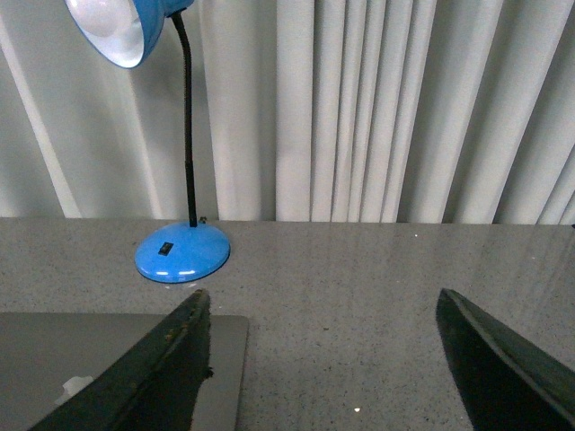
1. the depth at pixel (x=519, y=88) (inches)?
19.9 in.
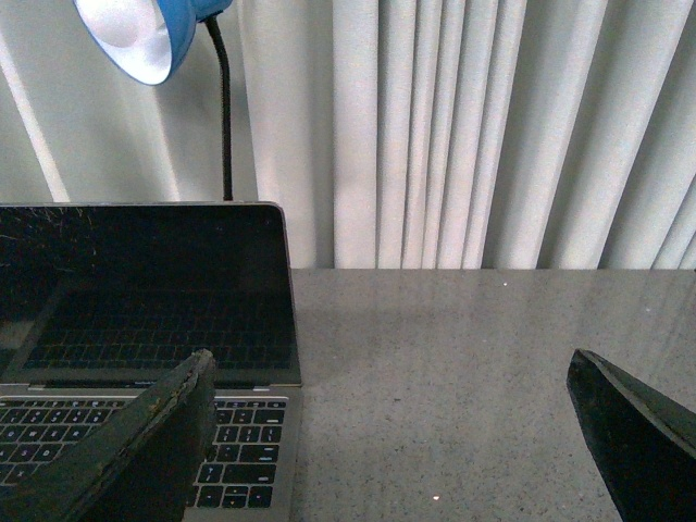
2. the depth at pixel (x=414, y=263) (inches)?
24.8 in.
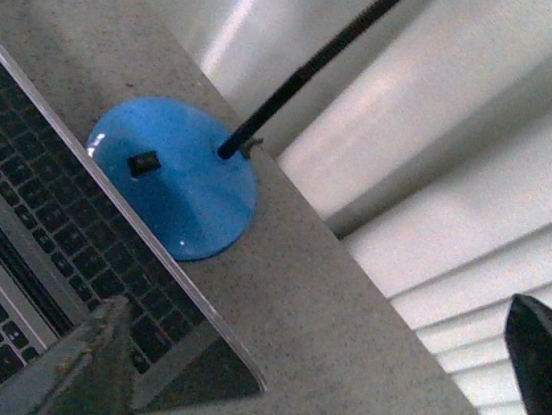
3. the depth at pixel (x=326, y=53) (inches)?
12.5 in.
